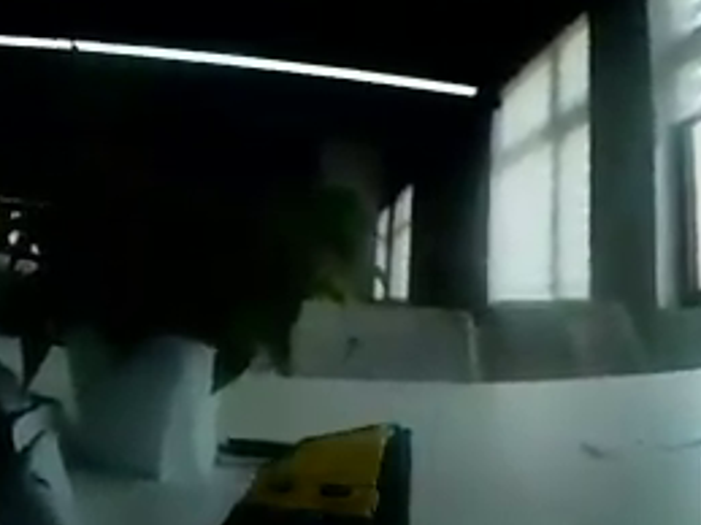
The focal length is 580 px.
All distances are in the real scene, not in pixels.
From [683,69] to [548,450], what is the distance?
222.9 centimetres

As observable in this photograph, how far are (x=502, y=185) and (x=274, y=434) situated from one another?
3.968m

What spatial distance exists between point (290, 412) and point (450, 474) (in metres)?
0.327

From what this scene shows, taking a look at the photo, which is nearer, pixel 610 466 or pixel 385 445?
pixel 385 445

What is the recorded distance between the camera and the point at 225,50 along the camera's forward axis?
12.810 ft

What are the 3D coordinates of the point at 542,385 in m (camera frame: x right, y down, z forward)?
(0.378, 0.258, 1.107)

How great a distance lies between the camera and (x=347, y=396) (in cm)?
95.4

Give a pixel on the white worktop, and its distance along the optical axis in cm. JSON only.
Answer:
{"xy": [534, 437], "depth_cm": 66.8}

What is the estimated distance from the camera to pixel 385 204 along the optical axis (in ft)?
17.358

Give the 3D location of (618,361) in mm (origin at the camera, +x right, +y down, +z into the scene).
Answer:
(748, 301, 1501)

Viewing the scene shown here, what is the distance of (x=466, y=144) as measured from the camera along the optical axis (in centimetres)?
504.1

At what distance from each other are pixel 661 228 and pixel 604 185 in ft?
1.817

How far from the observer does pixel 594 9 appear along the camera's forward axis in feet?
9.408

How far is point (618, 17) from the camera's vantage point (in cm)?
258.7

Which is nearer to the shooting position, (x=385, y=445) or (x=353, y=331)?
(x=385, y=445)

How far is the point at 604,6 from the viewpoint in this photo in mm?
2726

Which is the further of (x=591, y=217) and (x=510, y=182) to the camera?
(x=510, y=182)

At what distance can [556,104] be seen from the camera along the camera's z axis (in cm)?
341.5
